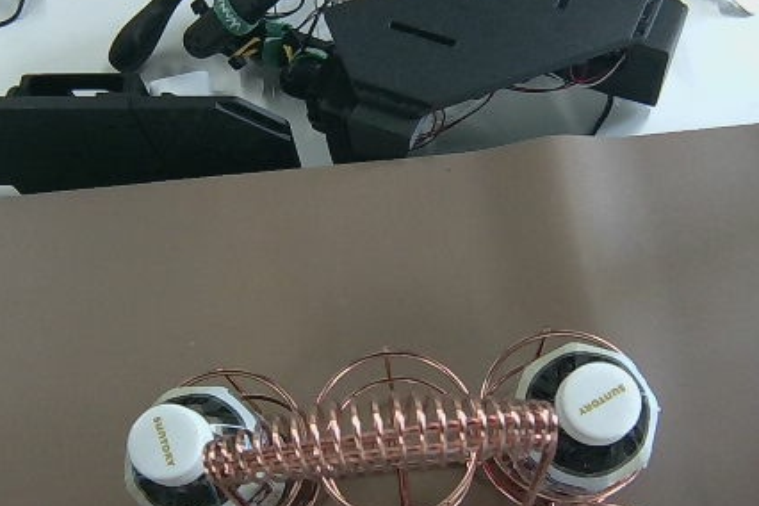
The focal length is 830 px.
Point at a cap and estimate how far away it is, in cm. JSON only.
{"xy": [597, 396], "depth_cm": 31.4}
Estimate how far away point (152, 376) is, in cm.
55.6
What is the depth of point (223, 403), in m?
0.365
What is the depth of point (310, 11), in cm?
75.3
